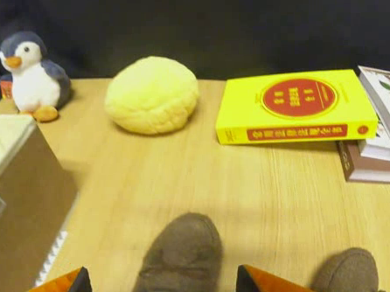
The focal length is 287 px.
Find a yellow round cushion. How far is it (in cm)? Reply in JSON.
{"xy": [151, 94], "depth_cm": 45.0}
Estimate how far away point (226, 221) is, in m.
0.375
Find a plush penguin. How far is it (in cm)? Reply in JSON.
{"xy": [32, 75], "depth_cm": 53.2}
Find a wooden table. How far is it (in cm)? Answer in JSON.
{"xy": [260, 198], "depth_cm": 39.3}
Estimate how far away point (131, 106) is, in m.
0.458
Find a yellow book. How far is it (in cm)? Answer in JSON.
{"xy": [295, 106], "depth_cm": 43.5}
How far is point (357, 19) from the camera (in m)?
0.446
